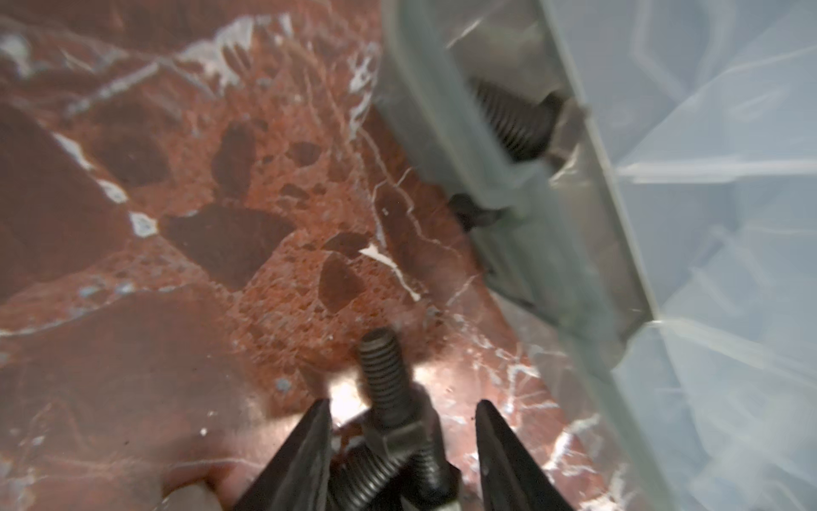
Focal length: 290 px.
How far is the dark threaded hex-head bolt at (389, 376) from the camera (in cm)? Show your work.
Actual size ≈ 1.4 cm
Edge pixels: (366, 383), (408, 372)
Size in pixels = √((408 − 366)² + (383 − 372)²) = 43 px
Depth = focal length × actual size / size in pixels = 290 × 1.4 / 43 = 9.4 cm
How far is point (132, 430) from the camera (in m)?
0.085
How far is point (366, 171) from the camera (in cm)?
8.9
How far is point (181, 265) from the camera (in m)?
0.080
